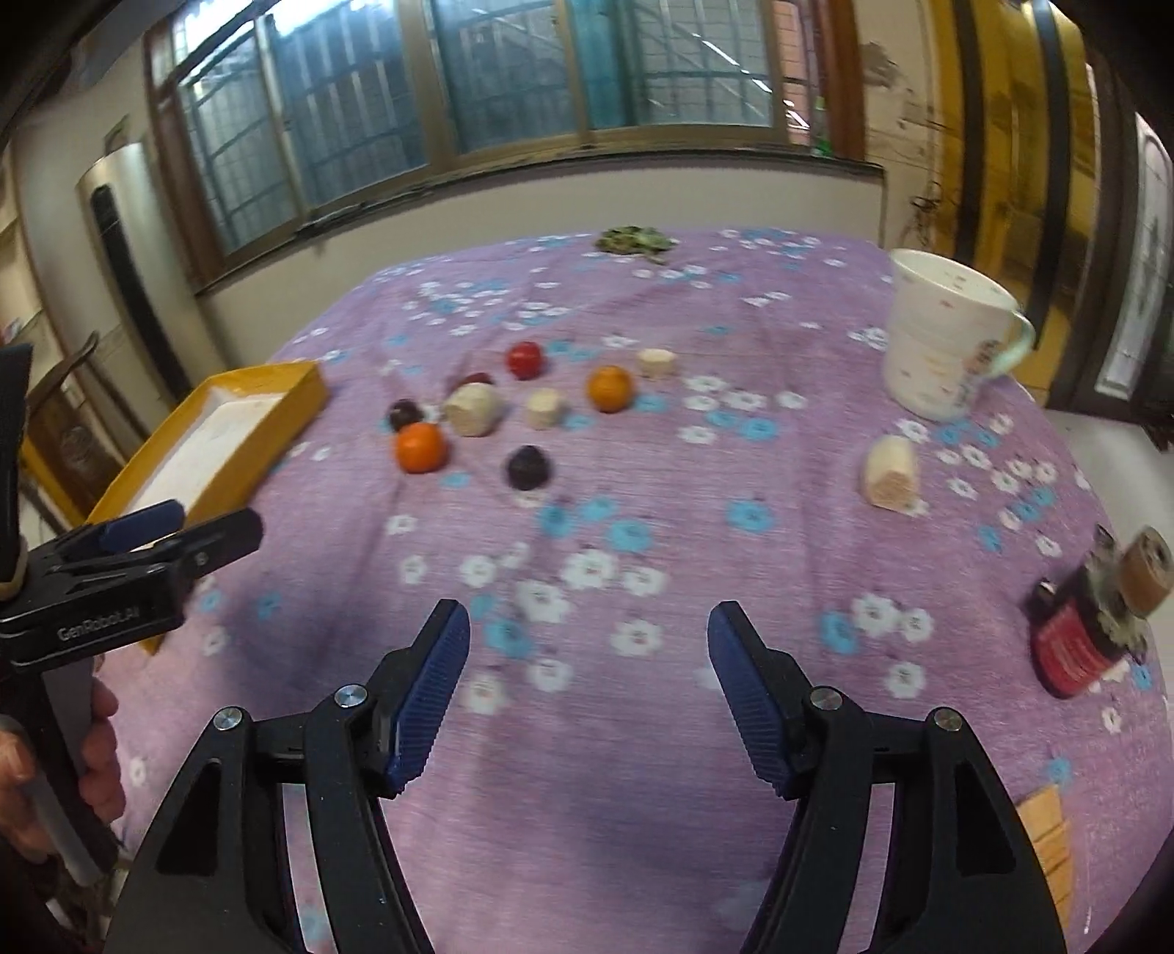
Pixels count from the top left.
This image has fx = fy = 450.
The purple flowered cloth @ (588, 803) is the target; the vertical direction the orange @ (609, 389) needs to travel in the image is down.
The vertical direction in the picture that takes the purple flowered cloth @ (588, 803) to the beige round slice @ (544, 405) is up.
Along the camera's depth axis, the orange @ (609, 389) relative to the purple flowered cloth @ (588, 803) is farther.
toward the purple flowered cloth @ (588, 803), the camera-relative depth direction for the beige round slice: closer
